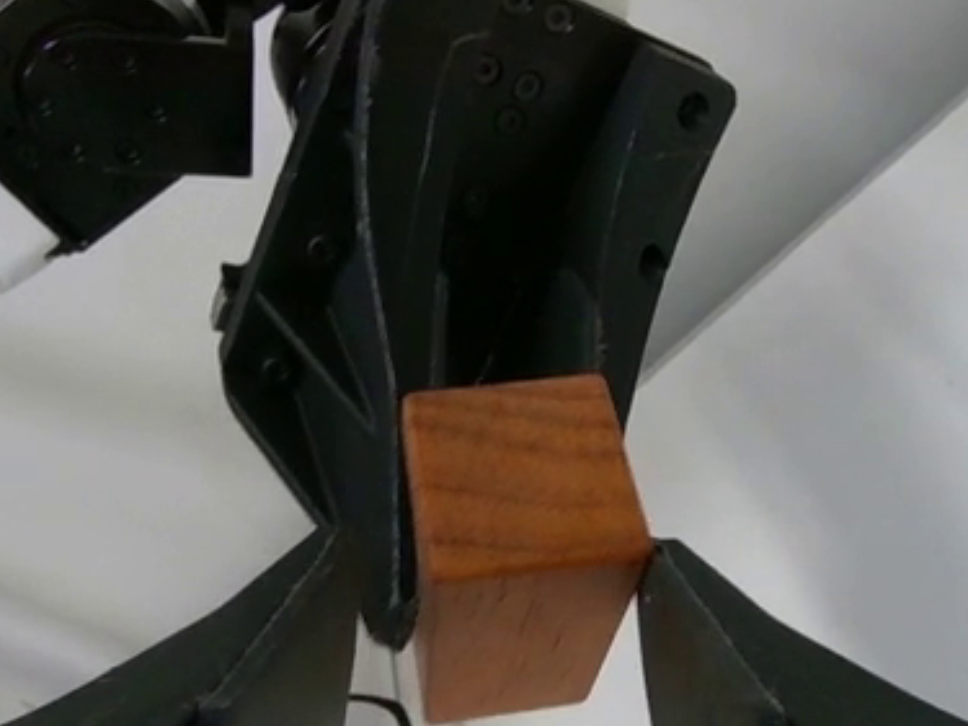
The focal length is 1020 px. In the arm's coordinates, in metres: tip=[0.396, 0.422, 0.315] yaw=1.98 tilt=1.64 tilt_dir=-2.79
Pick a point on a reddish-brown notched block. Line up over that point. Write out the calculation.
Reddish-brown notched block: at (533, 541)
Where the gripper would land: (490, 560)
Offset right in the image ≈ 0.014 m
Offset up in the image ≈ -0.008 m
Image right, in the arm's axes = (cos(yaw), sin(yaw)) = (cos(1.98), sin(1.98)) = (-0.398, 0.917)
Image up, in the arm's axes = (-sin(yaw), cos(yaw)) = (-0.917, -0.398)
Move = offset right × image right + offset up × image up = 0.014 × (-0.398, 0.917) + (-0.008) × (-0.917, -0.398) = (0.002, 0.016) m
New position = tip + move = (0.396, 0.422) + (0.002, 0.016) = (0.398, 0.438) m
Distance to move = √(0.002² + 0.016²) = 0.016 m
Lined up to begin with (within 0.02 m)? 0.016 < 0.02, so yes
